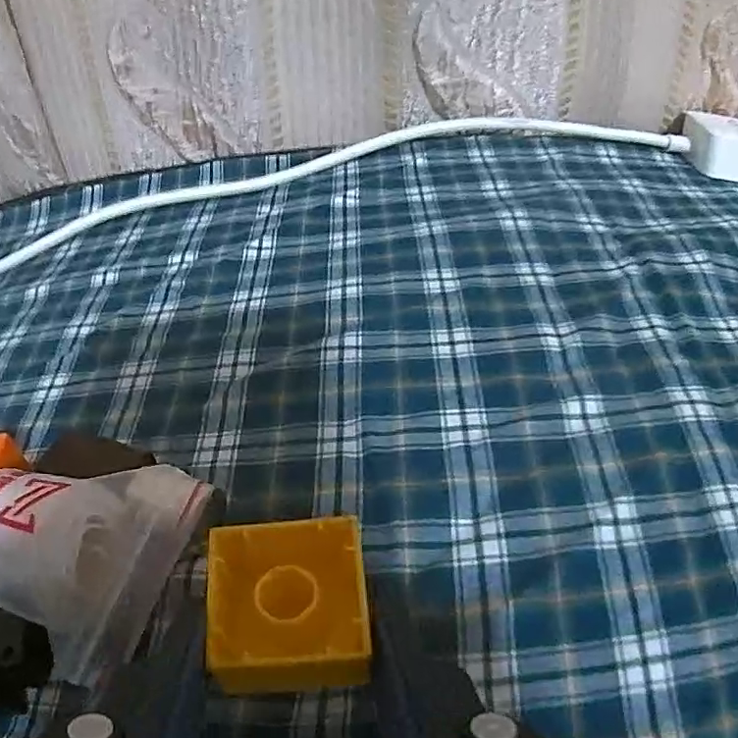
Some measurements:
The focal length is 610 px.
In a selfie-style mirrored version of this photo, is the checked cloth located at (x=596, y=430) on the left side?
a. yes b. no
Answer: a. yes
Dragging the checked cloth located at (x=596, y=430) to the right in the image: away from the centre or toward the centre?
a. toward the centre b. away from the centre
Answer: b. away from the centre
